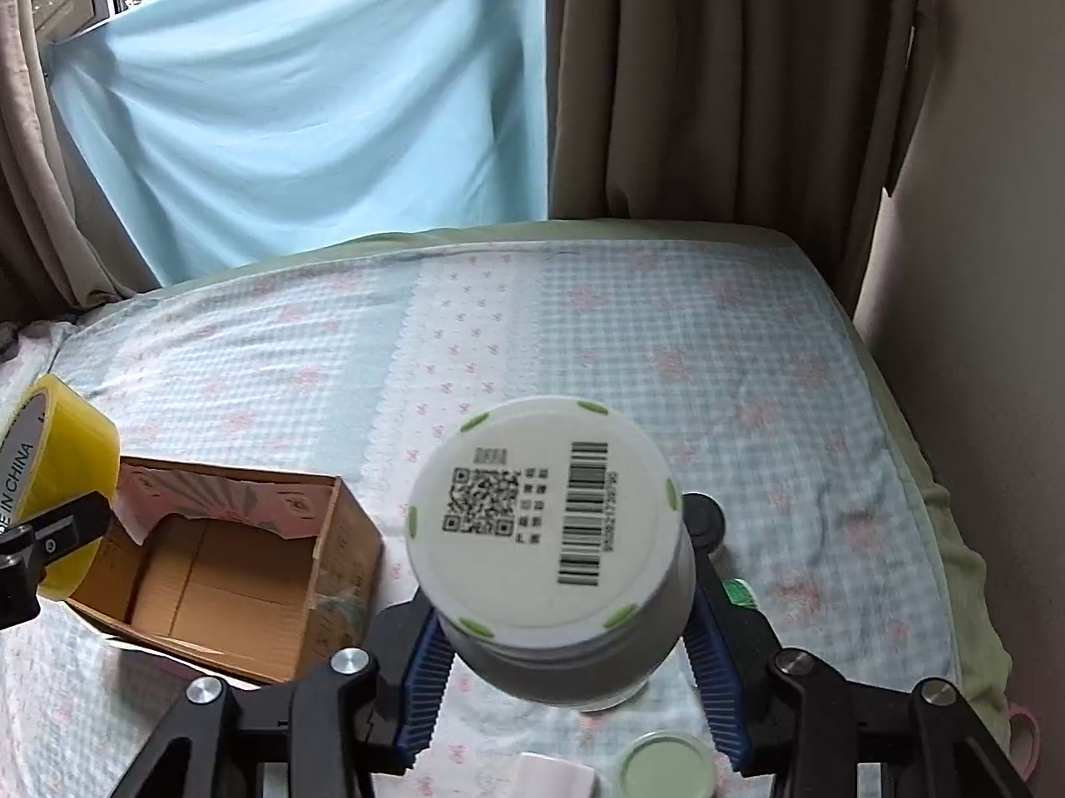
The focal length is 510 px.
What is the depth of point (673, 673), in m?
0.36
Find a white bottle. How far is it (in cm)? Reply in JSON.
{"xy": [547, 522], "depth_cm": 7.9}
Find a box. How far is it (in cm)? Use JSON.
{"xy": [334, 555], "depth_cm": 33.6}
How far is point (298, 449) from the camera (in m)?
0.49
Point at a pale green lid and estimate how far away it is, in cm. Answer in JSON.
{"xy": [666, 775], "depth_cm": 28.1}
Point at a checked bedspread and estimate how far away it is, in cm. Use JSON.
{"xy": [734, 381], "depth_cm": 49.2}
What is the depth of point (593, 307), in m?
0.56
